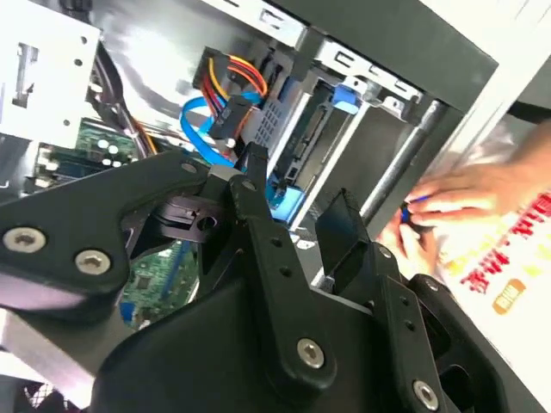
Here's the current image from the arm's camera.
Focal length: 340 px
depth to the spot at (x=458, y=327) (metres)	0.099
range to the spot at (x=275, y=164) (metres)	0.237
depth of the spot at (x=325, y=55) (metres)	0.180
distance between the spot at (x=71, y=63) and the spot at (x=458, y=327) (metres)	0.183
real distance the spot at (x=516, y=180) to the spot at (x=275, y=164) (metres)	0.412
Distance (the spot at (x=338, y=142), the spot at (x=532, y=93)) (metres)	1.050
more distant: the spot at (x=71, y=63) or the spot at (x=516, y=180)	spot at (x=516, y=180)
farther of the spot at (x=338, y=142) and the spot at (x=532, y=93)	spot at (x=532, y=93)
